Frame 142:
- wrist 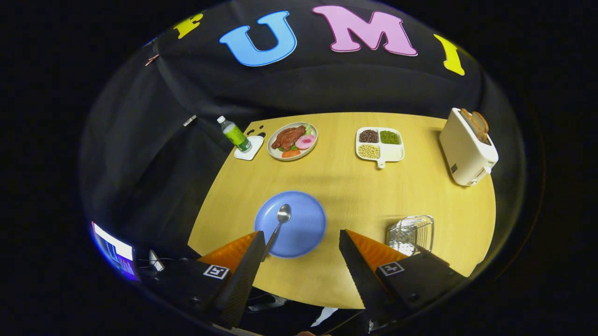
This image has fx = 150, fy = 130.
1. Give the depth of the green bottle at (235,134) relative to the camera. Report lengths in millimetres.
555 mm
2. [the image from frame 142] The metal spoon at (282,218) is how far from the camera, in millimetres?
400 mm
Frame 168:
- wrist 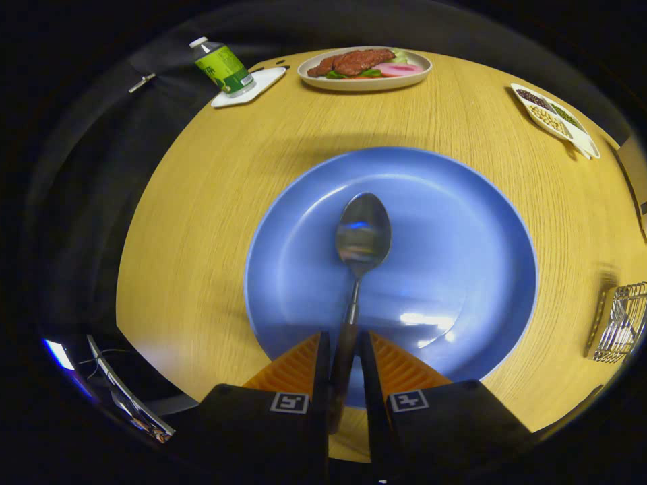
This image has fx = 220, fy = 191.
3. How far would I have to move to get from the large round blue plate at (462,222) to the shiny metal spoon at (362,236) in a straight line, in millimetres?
78 mm
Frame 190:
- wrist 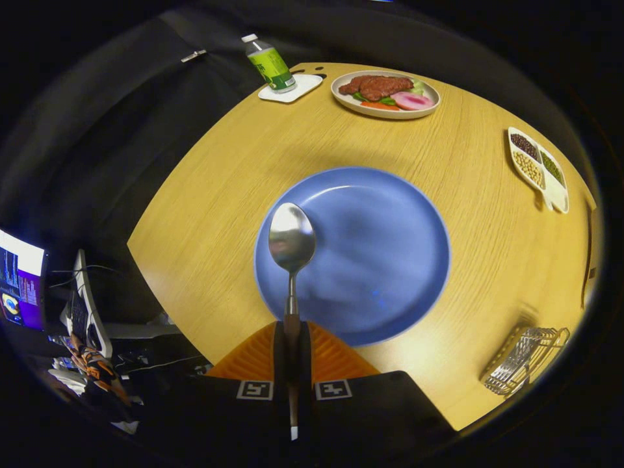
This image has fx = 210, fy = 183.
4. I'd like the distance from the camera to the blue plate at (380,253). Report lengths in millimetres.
217 mm
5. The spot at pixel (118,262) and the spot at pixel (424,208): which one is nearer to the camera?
the spot at pixel (424,208)
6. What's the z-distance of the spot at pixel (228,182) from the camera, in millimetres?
320 mm
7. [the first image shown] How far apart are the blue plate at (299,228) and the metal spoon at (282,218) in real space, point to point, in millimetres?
59 mm
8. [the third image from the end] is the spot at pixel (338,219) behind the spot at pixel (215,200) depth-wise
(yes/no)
no
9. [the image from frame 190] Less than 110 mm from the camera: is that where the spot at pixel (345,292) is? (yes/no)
no
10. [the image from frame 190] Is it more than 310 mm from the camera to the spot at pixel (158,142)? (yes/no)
yes
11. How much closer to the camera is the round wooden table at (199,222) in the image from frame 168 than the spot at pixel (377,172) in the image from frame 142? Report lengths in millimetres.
187 mm
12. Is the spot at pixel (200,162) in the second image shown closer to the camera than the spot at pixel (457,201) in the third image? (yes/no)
no
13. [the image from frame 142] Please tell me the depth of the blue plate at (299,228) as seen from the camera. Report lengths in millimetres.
372 mm
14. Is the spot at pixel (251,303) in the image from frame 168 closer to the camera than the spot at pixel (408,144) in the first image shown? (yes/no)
yes
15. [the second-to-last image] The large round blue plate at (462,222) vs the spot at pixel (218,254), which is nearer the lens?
the large round blue plate at (462,222)
